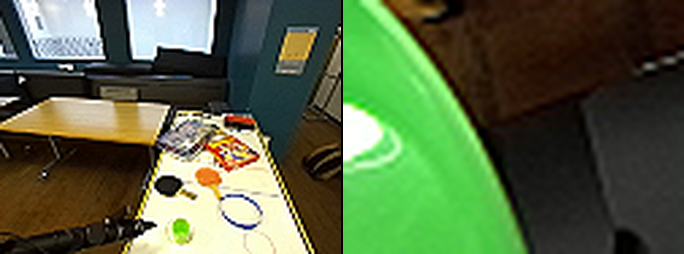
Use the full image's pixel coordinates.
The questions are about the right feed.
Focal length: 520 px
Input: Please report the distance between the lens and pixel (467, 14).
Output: 1.119m.
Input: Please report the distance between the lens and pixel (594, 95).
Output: 0.684m.
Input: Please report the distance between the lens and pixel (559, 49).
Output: 1.011m.
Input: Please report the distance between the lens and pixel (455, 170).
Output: 0.136m.
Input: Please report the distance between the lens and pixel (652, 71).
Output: 0.648m.
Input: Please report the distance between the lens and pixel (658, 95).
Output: 0.638m.
